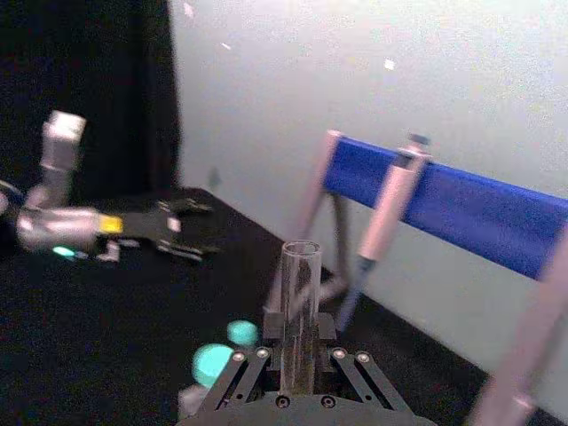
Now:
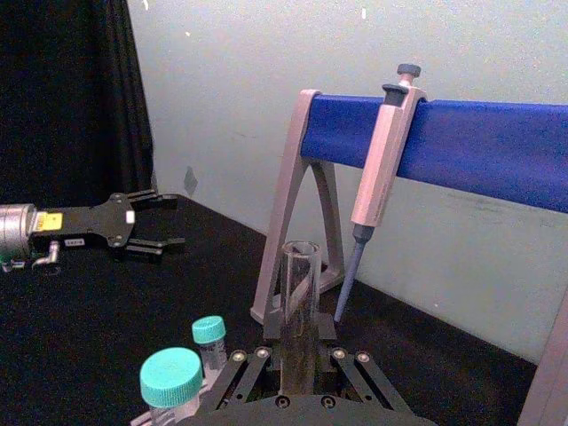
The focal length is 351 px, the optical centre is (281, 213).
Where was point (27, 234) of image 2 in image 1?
[93, 236]
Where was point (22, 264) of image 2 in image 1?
[85, 256]
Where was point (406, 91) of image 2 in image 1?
[415, 158]
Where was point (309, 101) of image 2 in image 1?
[334, 142]
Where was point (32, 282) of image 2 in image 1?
[78, 266]
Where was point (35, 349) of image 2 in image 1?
[87, 326]
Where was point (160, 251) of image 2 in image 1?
[200, 258]
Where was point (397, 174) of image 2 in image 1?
[403, 220]
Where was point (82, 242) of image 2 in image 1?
[135, 244]
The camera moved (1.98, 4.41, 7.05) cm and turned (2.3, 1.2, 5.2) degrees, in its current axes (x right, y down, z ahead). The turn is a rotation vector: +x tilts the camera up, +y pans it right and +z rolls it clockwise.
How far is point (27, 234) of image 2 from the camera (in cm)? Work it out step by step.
Match in image 1: (93, 236)
Lens distortion: small
With the camera's turn undone = (93, 236) rotated by (-2.3, -1.2, -5.2) degrees = (86, 268)
Disparity in x = 86 − 27 = 59 px
Pixels from centre = 86 − 281 = -195 px
Depth = (focal length × move right − pixels from centre × move ahead) / disparity = (351 × 1.98 − (-195) × 7.05) / 59 = (694.98 − (-1374.75)) / 59 = 2069.73 / 59 = 35.1 cm
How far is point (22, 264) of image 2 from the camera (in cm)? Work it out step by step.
Match in image 1: (85, 256)
Lens distortion: small
With the camera's turn undone = (85, 256) rotated by (-2.3, -1.2, -5.2) degrees = (79, 289)
Disparity in x = 79 − 22 = 57 px
Pixels from centre = 79 − 281 = -202 px
Depth = (focal length × move right − pixels from centre × move ahead) / disparity = (351 × 1.98 − (-202) × 7.05) / 57 = (694.98 − (-1424.1)) / 57 = 2119.08 / 57 = 37.2 cm
